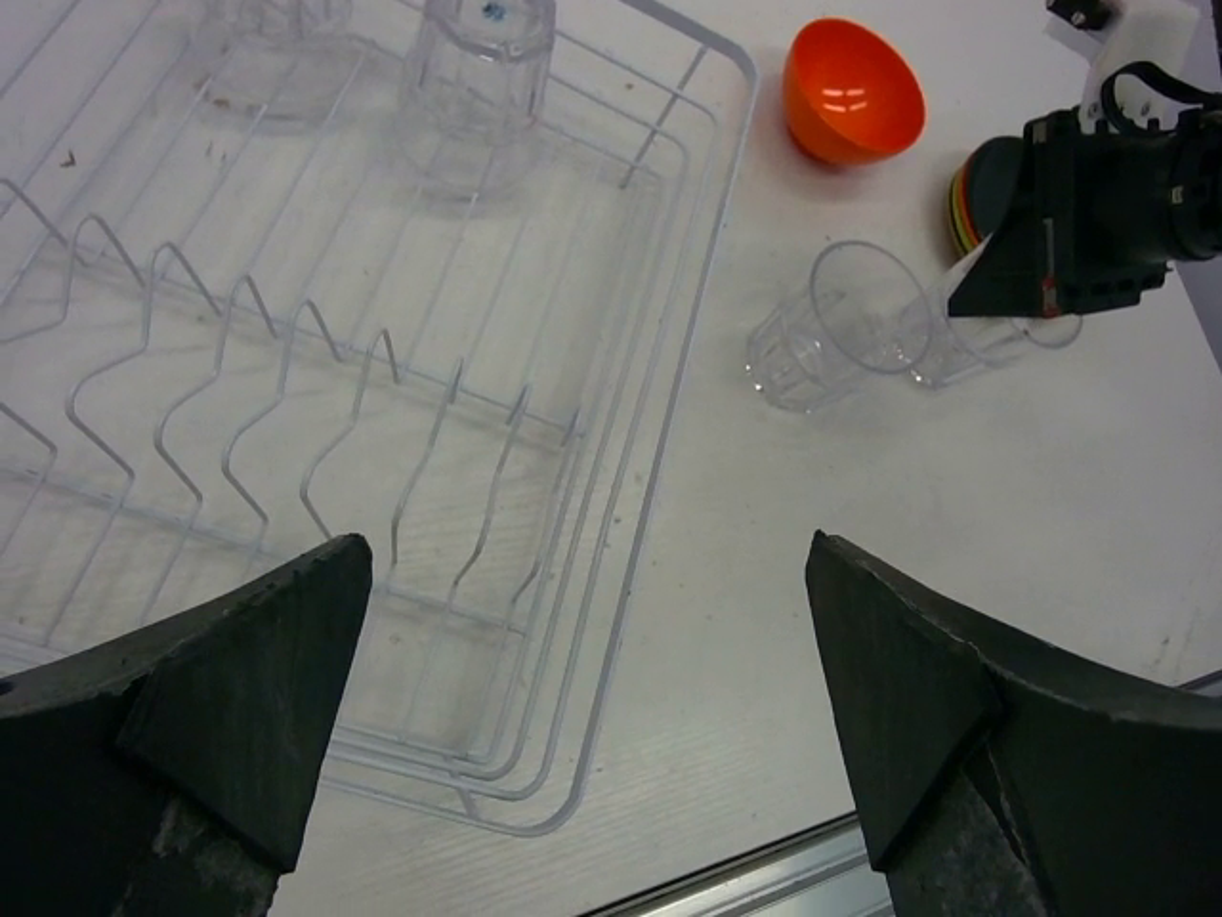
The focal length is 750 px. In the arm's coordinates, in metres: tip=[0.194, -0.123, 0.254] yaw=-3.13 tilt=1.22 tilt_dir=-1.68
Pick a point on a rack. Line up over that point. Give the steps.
Rack: pixel (273, 348)
Where the gripper would land: (435, 677)
Gap right in the image: about -0.097 m
Gap up in the image: about 0.161 m
Image right, in the arm's axes = (cos(yaw), sin(yaw)) = (cos(-3.13), sin(-3.13)) = (-1.000, -0.012)
Image up, in the arm's axes = (-sin(yaw), cos(yaw)) = (0.012, -1.000)
Move = gap right * image right + gap up * image up = -0.097 * (-1.000, -0.012) + 0.161 * (0.012, -1.000) = (0.099, -0.160) m
Target = tip + move = (0.194, -0.123) + (0.099, -0.160) = (0.293, -0.283) m
Length of the move = sqrt(0.099^2 + (-0.160)^2) = 0.188 m
Lined up before the move (within 0.02 m)? 0.188 >= 0.02, so no
